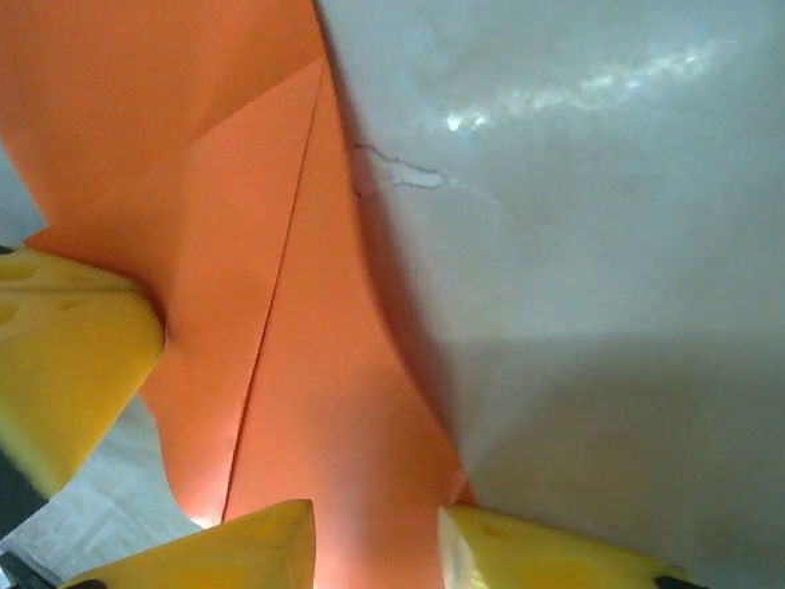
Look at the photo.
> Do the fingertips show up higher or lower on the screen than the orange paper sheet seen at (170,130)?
Lower.
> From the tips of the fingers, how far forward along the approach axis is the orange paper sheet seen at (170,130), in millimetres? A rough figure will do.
26
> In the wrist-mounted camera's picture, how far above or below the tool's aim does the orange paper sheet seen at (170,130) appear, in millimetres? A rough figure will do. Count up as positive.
64
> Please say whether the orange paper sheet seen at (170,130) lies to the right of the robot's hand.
No.
